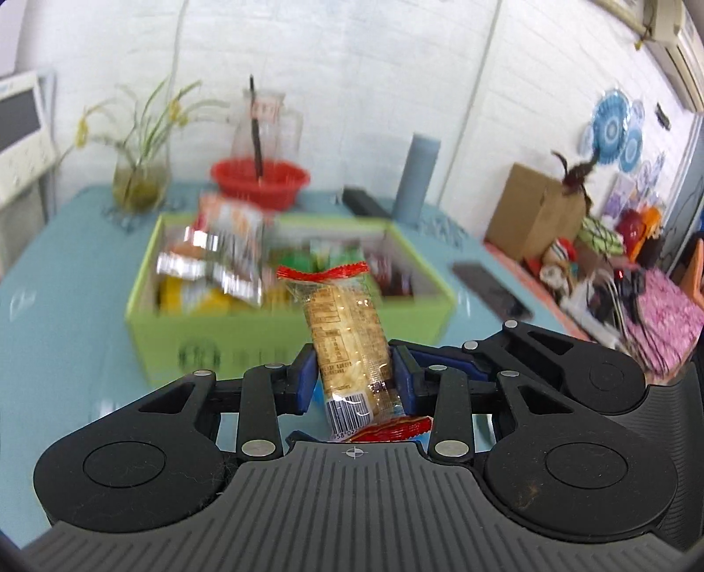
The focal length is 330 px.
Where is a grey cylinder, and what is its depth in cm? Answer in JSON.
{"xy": [423, 149], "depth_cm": 59.5}
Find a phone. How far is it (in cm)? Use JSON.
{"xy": [475, 276], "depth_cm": 53.5}
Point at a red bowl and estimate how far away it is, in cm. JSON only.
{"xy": [267, 197], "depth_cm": 52.6}
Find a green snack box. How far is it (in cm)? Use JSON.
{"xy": [172, 346], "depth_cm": 21.5}
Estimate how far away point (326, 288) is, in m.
0.164
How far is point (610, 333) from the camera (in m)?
0.614
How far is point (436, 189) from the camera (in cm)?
82.2
